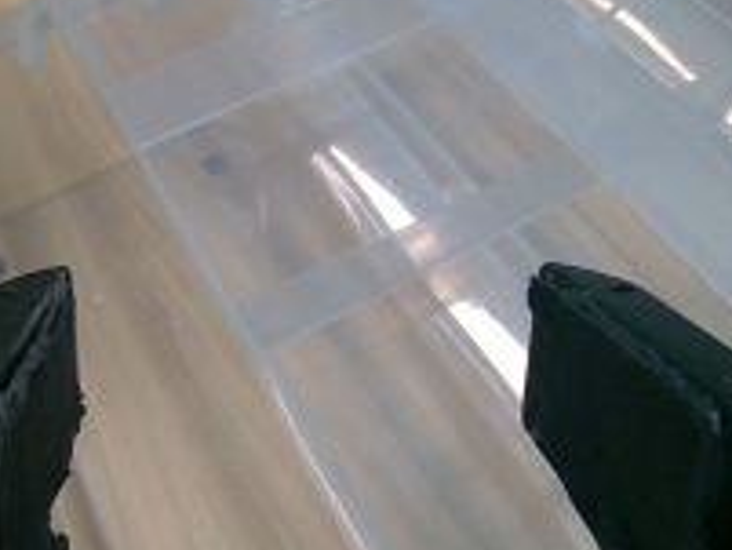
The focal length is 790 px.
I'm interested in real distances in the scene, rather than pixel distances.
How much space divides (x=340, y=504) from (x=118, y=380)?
4.25 inches

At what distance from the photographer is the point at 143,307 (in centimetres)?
34.9

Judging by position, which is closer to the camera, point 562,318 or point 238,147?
point 562,318

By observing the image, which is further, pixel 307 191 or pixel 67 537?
pixel 307 191

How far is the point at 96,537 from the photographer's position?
0.295 metres

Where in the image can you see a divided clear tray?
[376, 224]

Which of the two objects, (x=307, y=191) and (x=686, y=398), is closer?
(x=686, y=398)

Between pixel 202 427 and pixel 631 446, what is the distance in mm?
256

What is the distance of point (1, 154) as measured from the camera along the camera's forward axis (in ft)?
1.306

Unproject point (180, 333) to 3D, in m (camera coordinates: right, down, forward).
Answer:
(-0.082, 0.026, 0.342)

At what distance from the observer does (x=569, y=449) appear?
97mm

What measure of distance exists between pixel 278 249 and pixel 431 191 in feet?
0.257

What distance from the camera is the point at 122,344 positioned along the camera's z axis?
339 mm

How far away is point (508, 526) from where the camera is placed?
0.304 m

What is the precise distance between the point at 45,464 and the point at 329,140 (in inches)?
13.13

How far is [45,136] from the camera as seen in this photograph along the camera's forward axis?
405mm

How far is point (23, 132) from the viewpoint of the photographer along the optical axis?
407 millimetres

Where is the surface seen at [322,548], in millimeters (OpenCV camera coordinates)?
(-17, 101, 297)
